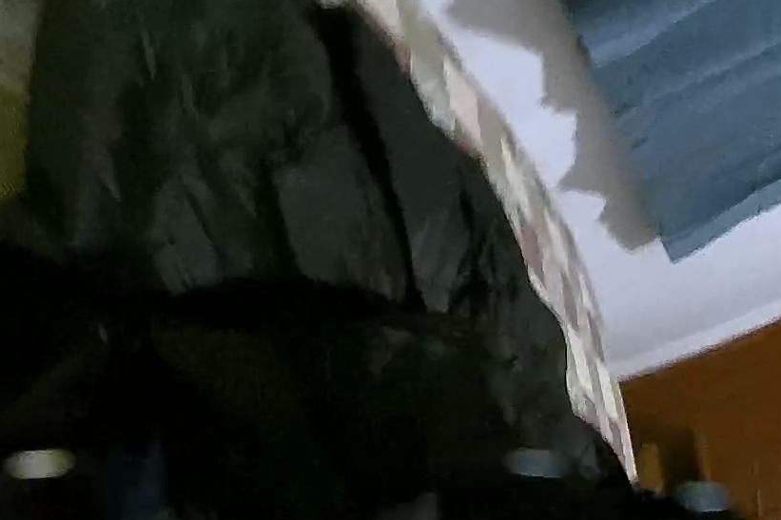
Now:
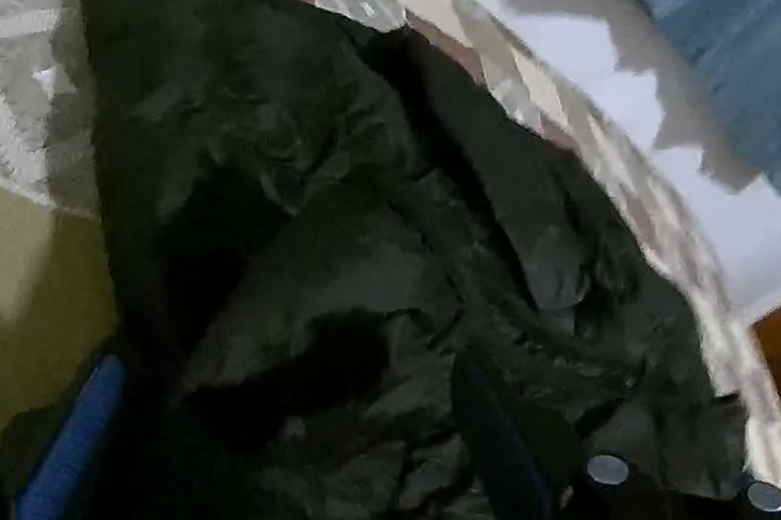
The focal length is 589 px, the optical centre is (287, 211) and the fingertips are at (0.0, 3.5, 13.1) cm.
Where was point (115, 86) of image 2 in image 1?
out of view
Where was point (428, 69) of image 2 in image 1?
[361, 49]
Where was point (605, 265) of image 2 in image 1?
[488, 261]
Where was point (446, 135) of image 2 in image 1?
[364, 106]
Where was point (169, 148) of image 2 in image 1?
[112, 33]
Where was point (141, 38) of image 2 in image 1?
out of view
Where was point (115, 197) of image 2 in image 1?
[45, 73]
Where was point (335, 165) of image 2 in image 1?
[254, 95]
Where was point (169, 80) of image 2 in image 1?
out of view
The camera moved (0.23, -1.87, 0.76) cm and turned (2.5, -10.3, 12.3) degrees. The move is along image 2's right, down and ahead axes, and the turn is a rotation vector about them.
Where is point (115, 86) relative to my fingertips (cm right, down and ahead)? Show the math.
Same point in image 1: out of view, so can't triangulate
Depth ≈ 19.0 cm
Right of the camera ≈ -5.8 cm
Down from the camera ≈ -4.2 cm
From the fingertips = (right, down, depth) - fingertips = (-5.8, -4.2, 19.0) - (0.0, 3.5, 13.1) = (-5.8, -7.7, 5.9) cm
Between the fingers? no
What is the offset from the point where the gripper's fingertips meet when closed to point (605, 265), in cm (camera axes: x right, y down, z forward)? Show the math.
Same point in image 1: (488, 261)
Lens distortion: too large to triangulate
Depth ≈ 29.1 cm
Right of the camera ≈ 17.6 cm
Down from the camera ≈ 3.0 cm
From the fingertips = (right, down, depth) - fingertips = (17.6, 3.0, 29.1) - (0.0, 3.5, 13.1) = (17.6, -0.5, 16.0) cm
Between the fingers? no
